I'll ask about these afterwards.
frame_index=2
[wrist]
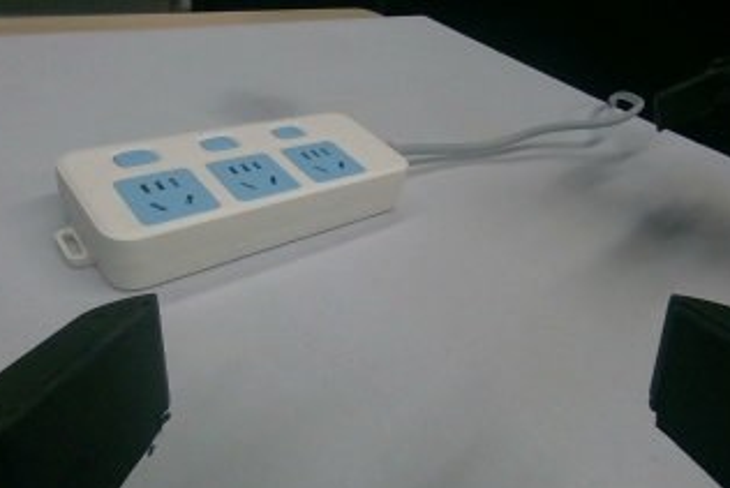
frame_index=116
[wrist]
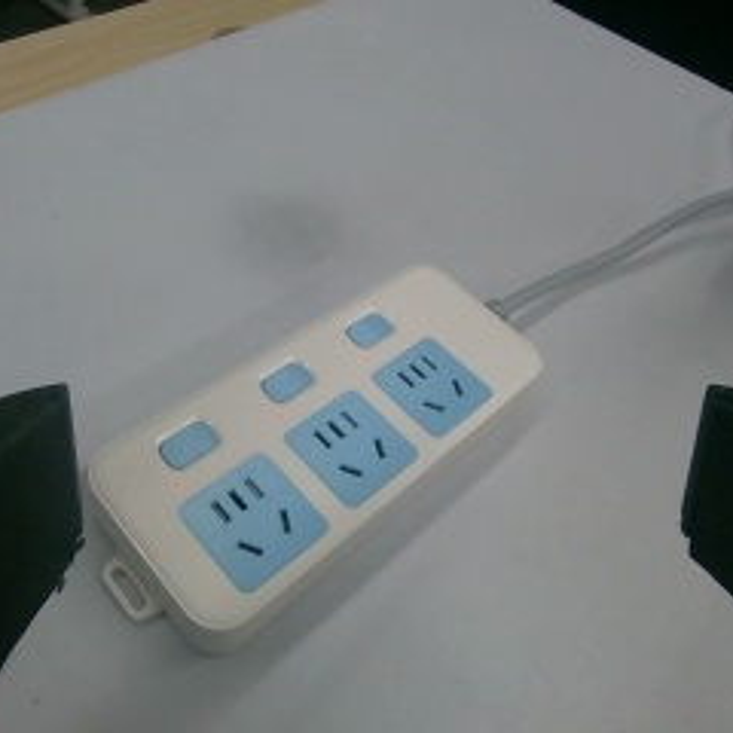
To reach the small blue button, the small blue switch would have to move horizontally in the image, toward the left.
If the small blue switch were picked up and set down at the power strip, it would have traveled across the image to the left.
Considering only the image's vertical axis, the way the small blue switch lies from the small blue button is up.
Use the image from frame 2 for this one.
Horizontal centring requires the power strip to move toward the right.
